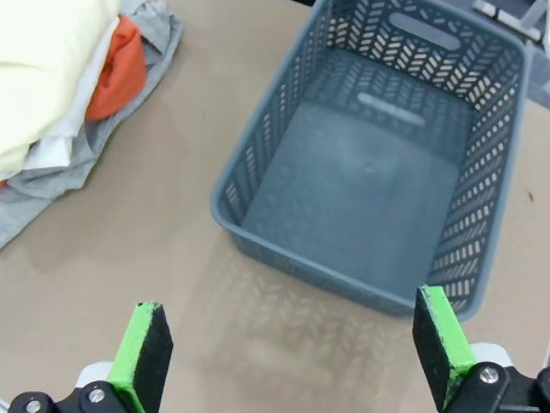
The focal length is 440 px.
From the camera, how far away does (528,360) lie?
1.337 ft

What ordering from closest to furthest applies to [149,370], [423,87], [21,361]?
[149,370] < [21,361] < [423,87]

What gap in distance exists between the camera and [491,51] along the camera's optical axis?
1.359 ft

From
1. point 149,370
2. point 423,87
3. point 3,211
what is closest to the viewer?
point 149,370

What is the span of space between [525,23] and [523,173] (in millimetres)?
1604

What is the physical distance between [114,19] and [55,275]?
0.276 metres

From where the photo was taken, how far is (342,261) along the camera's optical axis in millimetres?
437

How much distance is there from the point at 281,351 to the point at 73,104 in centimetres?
31.4

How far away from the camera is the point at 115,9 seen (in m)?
0.420

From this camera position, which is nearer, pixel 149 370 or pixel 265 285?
pixel 149 370

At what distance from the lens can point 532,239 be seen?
450 millimetres

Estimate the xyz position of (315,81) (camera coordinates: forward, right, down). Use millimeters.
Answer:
(500, 46, -146)

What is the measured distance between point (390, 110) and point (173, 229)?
0.278m

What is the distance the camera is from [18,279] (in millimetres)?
422

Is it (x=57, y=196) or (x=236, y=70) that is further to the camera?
(x=236, y=70)

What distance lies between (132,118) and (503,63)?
421 mm

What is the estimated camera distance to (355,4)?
441mm

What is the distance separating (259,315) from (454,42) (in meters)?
0.367

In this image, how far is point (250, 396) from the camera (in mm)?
398

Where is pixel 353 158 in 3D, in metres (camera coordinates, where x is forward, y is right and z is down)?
(0.472, 0.085, -0.053)

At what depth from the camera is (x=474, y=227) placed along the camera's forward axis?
0.366 m

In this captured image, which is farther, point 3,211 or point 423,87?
point 423,87

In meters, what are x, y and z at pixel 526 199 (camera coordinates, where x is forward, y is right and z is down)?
(0.464, 0.298, -0.007)
